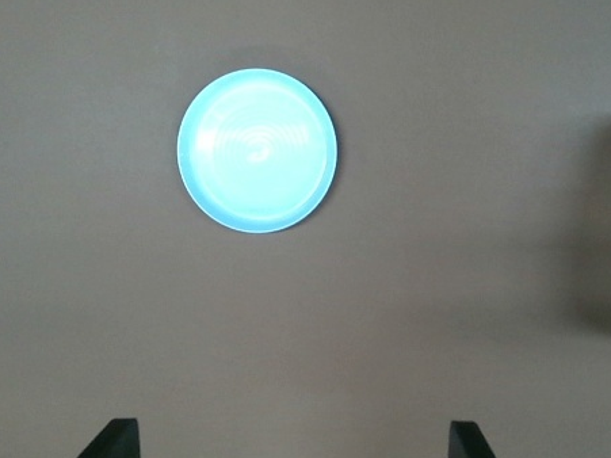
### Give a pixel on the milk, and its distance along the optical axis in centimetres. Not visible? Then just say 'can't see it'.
can't see it

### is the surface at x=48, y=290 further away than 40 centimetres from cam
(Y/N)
Y.

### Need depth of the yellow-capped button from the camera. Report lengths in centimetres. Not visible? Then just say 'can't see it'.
can't see it

